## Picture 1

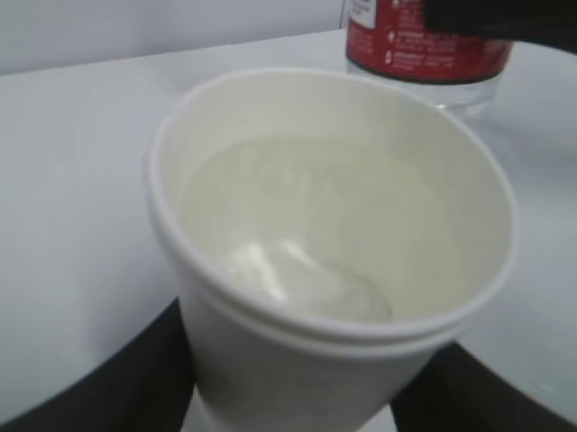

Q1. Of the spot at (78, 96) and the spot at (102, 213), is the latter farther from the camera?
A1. no

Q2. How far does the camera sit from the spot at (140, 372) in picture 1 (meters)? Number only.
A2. 0.081

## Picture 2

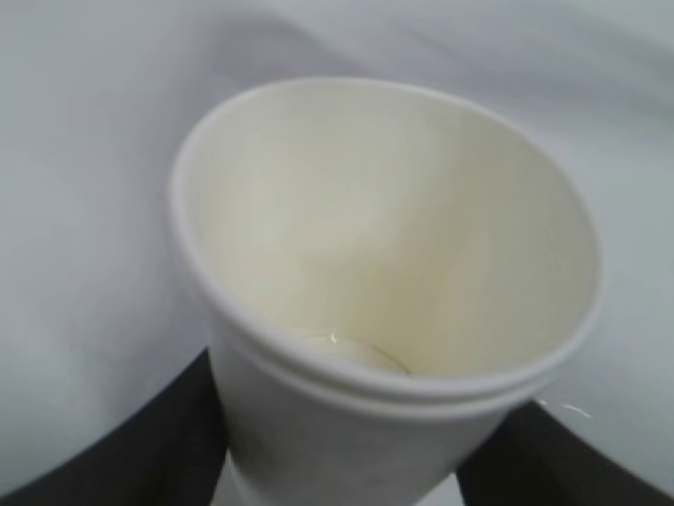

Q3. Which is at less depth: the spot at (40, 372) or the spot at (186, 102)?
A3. spot at (40, 372)

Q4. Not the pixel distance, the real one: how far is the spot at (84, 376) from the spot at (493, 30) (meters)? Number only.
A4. 0.364

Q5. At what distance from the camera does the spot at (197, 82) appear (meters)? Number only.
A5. 0.292

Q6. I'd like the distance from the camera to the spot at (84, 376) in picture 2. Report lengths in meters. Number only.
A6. 0.165

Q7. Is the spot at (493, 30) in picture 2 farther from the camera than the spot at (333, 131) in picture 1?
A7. yes

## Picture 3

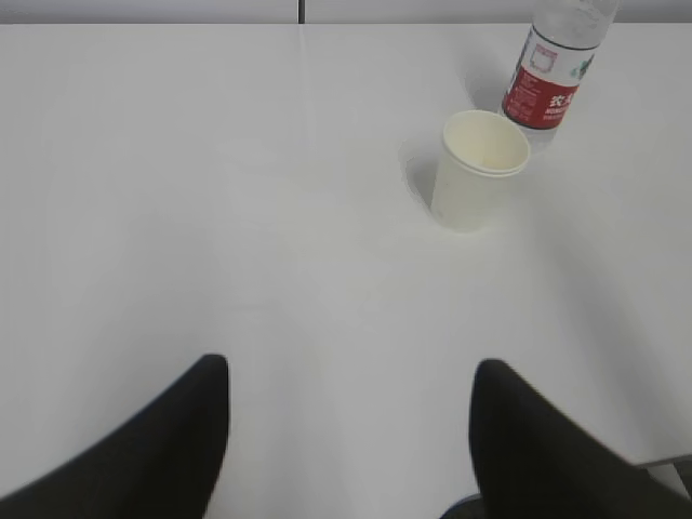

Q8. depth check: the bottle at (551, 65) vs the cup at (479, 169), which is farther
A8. bottle

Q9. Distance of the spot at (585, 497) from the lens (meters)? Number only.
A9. 0.071

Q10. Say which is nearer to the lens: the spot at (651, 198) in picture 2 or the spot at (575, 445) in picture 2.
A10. spot at (575, 445) in picture 2

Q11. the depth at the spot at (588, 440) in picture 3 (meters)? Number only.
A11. 0.086

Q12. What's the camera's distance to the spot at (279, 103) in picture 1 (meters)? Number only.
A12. 0.103

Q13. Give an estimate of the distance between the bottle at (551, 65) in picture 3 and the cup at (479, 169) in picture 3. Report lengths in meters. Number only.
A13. 0.149

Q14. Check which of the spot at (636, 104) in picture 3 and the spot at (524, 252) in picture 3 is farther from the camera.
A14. spot at (636, 104) in picture 3

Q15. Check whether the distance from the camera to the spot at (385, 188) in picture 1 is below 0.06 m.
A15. no

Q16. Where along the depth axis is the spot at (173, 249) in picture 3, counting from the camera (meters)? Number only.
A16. 0.427

